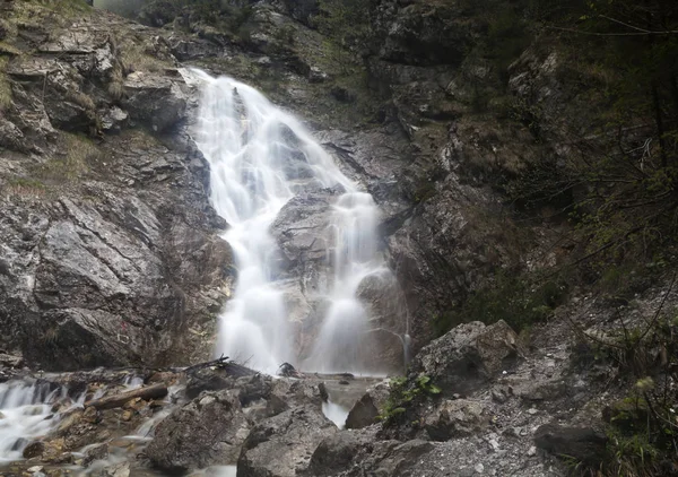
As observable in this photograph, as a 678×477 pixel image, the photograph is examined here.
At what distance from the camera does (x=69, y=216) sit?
13.2 m

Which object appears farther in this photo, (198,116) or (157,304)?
(198,116)

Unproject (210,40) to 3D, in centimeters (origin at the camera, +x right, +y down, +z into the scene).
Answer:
(-862, -1333, 3195)

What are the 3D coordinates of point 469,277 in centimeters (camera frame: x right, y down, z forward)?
(345, 103, 1257)

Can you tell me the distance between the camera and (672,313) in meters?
5.41

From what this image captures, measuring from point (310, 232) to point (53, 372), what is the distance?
28.3 ft

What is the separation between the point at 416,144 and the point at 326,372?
10220 mm

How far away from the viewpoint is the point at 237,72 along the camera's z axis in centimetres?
2908

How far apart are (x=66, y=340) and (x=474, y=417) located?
986cm

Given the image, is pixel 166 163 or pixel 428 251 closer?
pixel 428 251

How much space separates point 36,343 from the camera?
11.2 m

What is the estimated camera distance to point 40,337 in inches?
442

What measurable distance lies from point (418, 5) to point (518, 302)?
1570 cm

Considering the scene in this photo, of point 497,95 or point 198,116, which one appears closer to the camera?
point 497,95

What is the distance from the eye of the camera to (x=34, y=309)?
11.4m

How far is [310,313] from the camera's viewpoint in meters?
14.0

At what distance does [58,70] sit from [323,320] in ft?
42.8

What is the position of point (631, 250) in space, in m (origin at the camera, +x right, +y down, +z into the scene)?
(5.11, 0.21, 8.31)

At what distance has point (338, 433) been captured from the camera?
6.22m

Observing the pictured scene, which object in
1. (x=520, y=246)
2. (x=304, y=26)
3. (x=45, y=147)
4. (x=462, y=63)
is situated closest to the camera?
(x=520, y=246)

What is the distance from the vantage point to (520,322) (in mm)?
9461

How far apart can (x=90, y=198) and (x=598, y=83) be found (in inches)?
588

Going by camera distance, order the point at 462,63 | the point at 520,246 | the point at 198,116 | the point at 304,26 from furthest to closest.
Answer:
the point at 304,26, the point at 198,116, the point at 462,63, the point at 520,246
